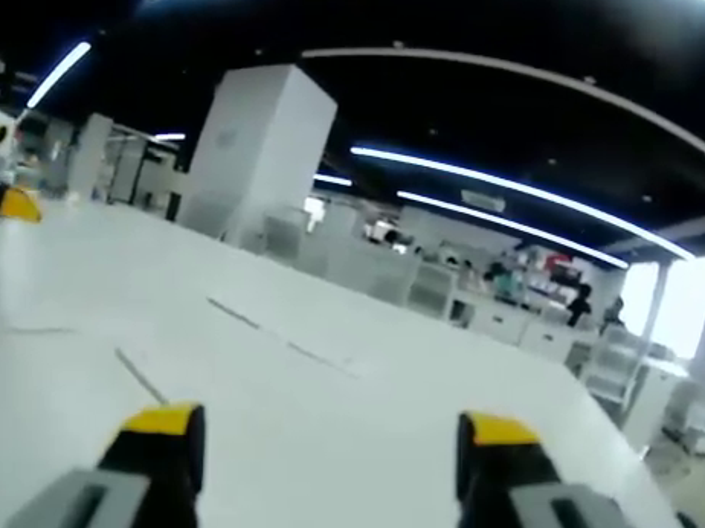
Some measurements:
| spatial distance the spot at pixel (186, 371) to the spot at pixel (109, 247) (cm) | 47.8 |
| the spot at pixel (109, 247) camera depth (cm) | 54.1 |
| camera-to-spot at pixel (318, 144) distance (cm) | 329.0 |
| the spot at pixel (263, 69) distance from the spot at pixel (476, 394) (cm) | 331.3 |
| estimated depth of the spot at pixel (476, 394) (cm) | 40.1 |
